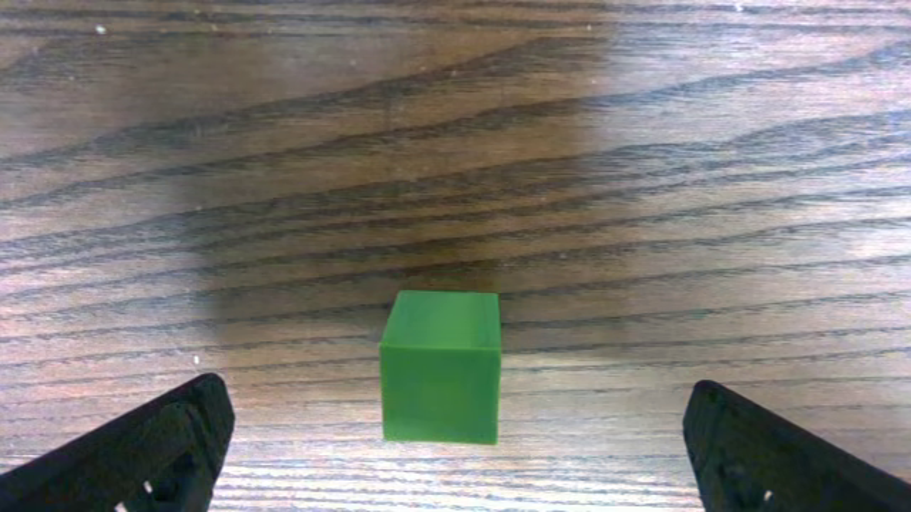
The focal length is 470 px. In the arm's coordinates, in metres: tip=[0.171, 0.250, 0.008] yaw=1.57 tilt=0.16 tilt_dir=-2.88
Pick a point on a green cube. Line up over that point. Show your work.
Green cube: pixel (443, 361)
Going straight down, the gripper lands at: (454, 403)
Error right in the image ≈ -0.003 m
Error up in the image ≈ 0.010 m
Image right, in the arm's axes = (cos(yaw), sin(yaw)) = (cos(1.57), sin(1.57)) = (0.001, 1.000)
Image up, in the arm's axes = (-sin(yaw), cos(yaw)) = (-1.000, 0.001)
Move = error right × image right + error up × image up = -0.003 × (0.001, 1.000) + 0.010 × (-1.000, 0.001) = (-0.010, -0.003) m
Target = tip + move = (0.171, 0.250) + (-0.010, -0.003) = (0.161, 0.247) m
Distance to move = √((-0.010)² + (-0.003)²) = 0.010 m
Lined up to begin with (within 0.02 m)? 0.010 < 0.02, so yes
